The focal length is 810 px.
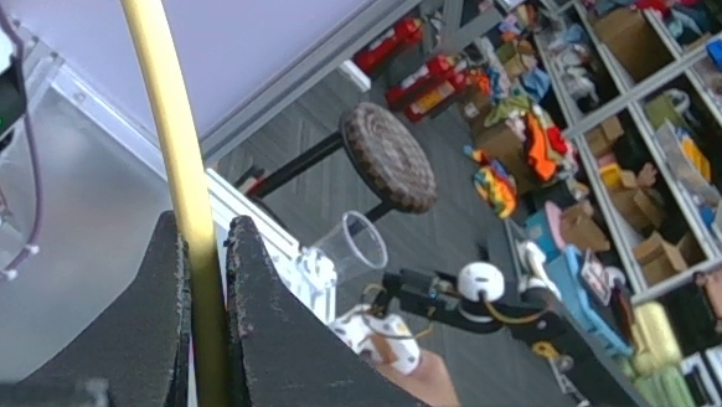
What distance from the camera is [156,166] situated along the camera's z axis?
3.246 ft

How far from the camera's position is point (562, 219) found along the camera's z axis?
4.50 m

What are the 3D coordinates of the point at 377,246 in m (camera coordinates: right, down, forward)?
(0.019, 0.061, 1.221)

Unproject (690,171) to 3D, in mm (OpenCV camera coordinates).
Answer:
(1683, -182, 4551)

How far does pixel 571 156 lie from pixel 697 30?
1.11m

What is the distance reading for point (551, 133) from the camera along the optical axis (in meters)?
4.82

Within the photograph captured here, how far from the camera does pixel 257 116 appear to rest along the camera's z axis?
993mm

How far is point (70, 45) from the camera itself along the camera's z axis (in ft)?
3.03

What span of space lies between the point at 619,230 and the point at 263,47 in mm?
3876

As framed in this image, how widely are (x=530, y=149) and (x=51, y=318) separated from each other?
160.12 inches

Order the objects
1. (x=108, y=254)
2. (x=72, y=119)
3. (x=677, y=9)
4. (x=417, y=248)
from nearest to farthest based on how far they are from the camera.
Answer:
(x=108, y=254) → (x=72, y=119) → (x=417, y=248) → (x=677, y=9)

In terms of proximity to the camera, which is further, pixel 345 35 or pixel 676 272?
pixel 676 272

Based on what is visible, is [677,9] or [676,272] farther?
[677,9]

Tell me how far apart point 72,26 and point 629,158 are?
4440mm

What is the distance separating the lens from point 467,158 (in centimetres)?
460.8

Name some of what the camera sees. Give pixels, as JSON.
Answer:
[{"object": "bare yellow hanger", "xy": [171, 92]}]

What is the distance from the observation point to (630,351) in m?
4.11

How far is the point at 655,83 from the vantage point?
4.99 metres
